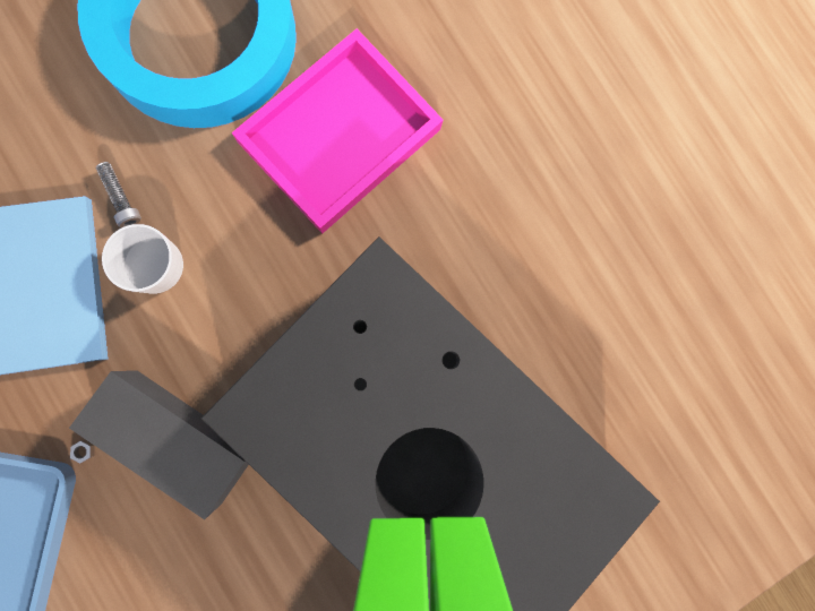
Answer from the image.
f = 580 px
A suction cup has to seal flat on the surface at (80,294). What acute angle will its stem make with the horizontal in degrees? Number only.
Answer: 90
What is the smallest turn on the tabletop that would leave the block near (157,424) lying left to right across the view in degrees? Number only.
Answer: 34
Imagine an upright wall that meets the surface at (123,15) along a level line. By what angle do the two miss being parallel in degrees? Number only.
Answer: 0
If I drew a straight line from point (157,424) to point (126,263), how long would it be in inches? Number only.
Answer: 3.6
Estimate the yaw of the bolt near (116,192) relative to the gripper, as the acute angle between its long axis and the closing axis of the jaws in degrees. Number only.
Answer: 64
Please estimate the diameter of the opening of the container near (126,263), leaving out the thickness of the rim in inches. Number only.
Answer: 1.2
